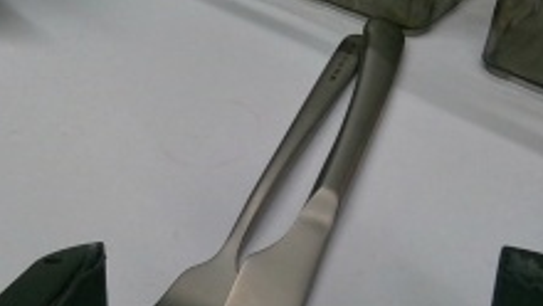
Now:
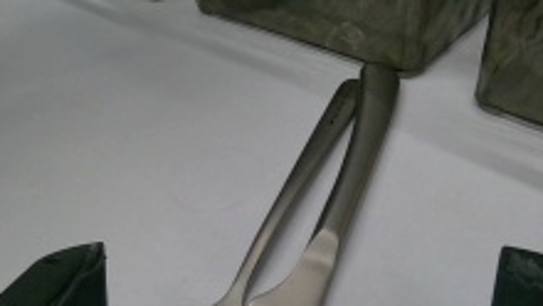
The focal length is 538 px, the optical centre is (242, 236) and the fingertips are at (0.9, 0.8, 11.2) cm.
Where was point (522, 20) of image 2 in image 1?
out of view
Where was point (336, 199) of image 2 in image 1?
[335, 157]
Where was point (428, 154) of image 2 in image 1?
[431, 114]
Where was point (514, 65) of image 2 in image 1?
[526, 25]
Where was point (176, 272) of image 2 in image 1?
[167, 227]
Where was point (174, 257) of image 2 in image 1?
[165, 212]
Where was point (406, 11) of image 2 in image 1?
out of view
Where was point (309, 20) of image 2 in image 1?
out of view
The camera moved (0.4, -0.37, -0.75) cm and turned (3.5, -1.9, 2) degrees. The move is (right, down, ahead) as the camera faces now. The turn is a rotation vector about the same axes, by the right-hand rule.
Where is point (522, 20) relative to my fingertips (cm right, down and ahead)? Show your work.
In image 1: out of view, so can't triangulate
Depth by eye: about 18.8 cm
Right of the camera = (x - centre x) * depth / focal length = (522 - 242) * 18.8 / 538 = 9.8 cm
Down from the camera = (y - centre y) * depth / focal length = (20 - 236) * 18.8 / 538 = -7.5 cm
Offset = (right, down, depth) - fingertips = (9.8, -7.5, 18.8) - (0.9, 0.8, 11.2) = (8.9, -8.3, 7.6) cm
Between the fingers? no
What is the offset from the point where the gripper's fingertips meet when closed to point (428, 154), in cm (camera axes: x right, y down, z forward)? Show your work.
In image 1: (431, 114)
Lens distortion: small
Without the rotation = (431, 114) rotated by (-3.5, 1.9, -2) degrees = (445, 140)
Disparity in x = 445 - 428 = 17 px
Pixels from centre = 445 - 242 = 203 px
Depth = (focal length * move right - pixels from centre * move ahead) / disparity = (538 * 0.4 - 203 * (-0.75)) / 17 = (215.2 - (-152.25)) / 17 = 367.45 / 17 = 21.6 cm
Right of the camera = (x - centre x) * depth / focal length = (428 - 242) * 21.6 / 538 = 7.5 cm
Down from the camera = (y - centre y) * depth / focal length = (154 - 236) * 21.6 / 538 = -3.3 cm
Offset = (right, down, depth) - fingertips = (7.5, -3.3, 21.6) - (0.9, 0.8, 11.2) = (6.6, -4.1, 10.4) cm
Between the fingers? no
